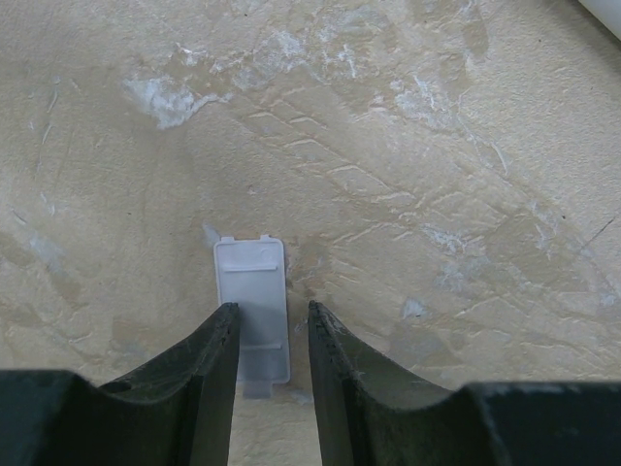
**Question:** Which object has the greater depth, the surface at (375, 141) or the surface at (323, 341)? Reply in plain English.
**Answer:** Of the surface at (375, 141) and the surface at (323, 341), the more remote from the camera is the surface at (375, 141).

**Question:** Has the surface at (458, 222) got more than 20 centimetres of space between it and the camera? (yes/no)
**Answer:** No

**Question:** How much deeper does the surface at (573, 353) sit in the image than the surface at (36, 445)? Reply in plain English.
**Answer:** The camera's distance to the surface at (573, 353) is greater than its distance to the surface at (36, 445) by 13.1 centimetres.

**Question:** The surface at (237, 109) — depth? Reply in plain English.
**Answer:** The distance between the lens and the surface at (237, 109) is 13.5 centimetres.

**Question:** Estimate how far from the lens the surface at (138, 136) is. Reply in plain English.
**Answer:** Relative to the camera, the surface at (138, 136) sits at a depth of 13.6 centimetres.

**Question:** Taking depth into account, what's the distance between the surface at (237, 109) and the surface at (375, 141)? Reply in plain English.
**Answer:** Going straight from the surface at (237, 109) to the surface at (375, 141) covers 4.6 centimetres.

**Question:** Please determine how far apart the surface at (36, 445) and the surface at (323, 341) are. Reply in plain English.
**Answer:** A straight line from the surface at (36, 445) to the surface at (323, 341) would be 7.9 centimetres long.

